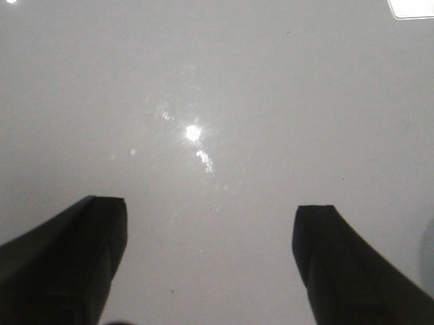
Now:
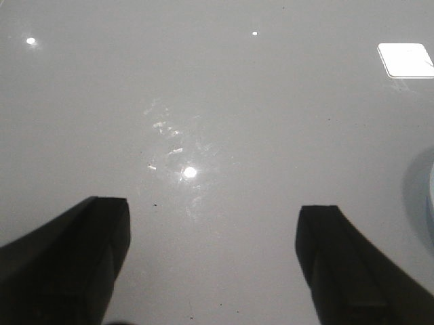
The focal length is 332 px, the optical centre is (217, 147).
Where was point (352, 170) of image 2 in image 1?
hidden
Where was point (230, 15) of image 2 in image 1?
[229, 47]
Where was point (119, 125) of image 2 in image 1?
hidden
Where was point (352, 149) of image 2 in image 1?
[366, 216]
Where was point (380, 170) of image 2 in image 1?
[394, 240]
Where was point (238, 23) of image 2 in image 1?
[238, 57]
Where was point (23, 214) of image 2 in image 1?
hidden
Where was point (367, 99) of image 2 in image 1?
[380, 150]
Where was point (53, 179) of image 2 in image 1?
hidden
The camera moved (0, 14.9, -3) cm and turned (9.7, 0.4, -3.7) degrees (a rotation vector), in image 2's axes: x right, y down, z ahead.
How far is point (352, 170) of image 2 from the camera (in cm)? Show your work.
Match in image 1: hidden, so can't triangulate
Depth by eye: about 37.3 cm
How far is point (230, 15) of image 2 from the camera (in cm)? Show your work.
Match in image 1: (229, 47)
Lens distortion: small
With the camera's turn undone = (229, 47) rotated by (-9.7, -0.4, 3.7) degrees = (231, 107)
Disparity in y = 107 - 15 = 92 px
Pixels from centre = 107 - 147 = -40 px
Depth = (focal length * move down - pixels from centre * move ahead) / disparity = (332 * 14.9 - (-40) * (-3)) / 92 = (4946.8 - 120) / 92 = 4826.8 / 92 = 52.5 cm
